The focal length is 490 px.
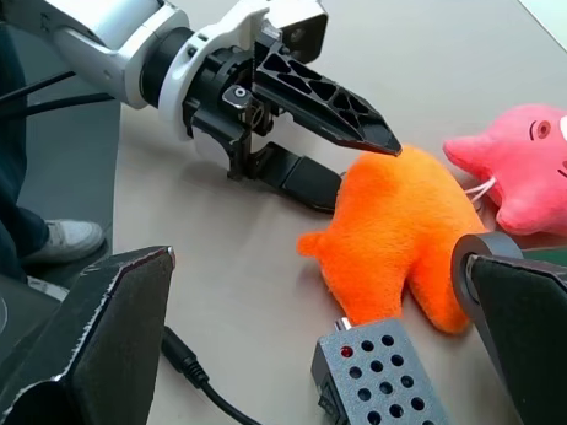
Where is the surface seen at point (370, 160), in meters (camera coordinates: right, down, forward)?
(0.047, -0.028, 0.262)

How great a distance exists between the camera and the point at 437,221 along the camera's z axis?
0.246 metres

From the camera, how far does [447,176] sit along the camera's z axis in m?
0.262

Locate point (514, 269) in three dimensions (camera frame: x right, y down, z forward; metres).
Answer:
(0.041, 0.010, 0.085)

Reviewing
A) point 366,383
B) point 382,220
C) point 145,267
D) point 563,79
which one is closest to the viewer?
point 145,267

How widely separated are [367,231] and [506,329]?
15.8 cm

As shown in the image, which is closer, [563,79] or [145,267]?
[145,267]

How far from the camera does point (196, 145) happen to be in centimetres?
27.7

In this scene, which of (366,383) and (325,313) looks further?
(325,313)

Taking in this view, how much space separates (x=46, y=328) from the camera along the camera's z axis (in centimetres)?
6.3

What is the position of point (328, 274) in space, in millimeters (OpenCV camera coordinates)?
(23, 32, 248)

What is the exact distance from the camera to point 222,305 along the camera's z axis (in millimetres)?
251

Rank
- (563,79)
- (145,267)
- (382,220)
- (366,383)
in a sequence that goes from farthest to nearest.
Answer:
(563,79), (382,220), (366,383), (145,267)

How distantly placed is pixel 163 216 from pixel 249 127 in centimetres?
7.6

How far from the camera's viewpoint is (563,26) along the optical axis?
49.9 cm

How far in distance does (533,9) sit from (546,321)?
0.545 metres

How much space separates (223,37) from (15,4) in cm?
10.8

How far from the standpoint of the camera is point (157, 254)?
93 mm

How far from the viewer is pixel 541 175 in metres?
0.267

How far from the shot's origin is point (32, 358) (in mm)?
59

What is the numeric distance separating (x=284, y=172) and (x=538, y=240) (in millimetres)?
155

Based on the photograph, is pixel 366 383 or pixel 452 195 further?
pixel 452 195

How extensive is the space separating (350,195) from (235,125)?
0.231 feet
